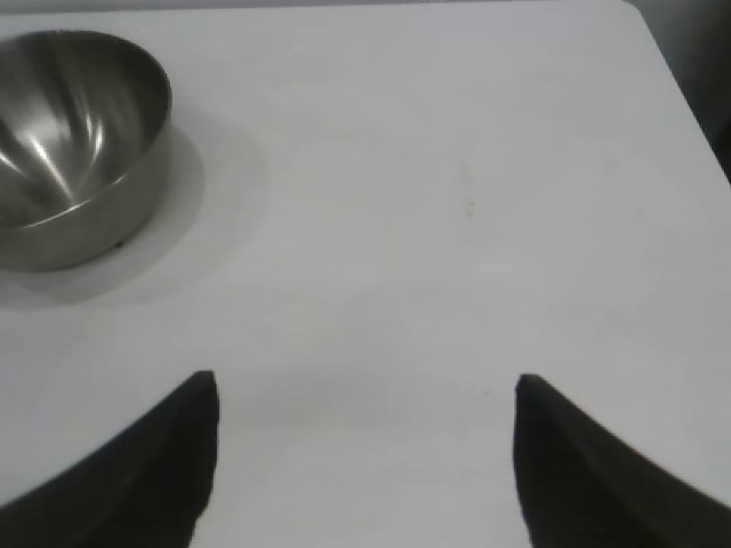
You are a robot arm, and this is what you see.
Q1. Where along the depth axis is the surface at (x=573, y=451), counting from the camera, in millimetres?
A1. Around 93 mm.

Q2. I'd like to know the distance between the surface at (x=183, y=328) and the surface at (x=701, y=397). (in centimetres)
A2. Around 30.6 cm.

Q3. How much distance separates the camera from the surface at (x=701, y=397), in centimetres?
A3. Around 33.1 cm.

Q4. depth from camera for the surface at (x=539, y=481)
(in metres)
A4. Around 0.107 m.

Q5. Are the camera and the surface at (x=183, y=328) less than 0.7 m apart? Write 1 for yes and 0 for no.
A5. 1

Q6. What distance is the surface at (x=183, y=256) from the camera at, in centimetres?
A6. Around 40.4 cm.

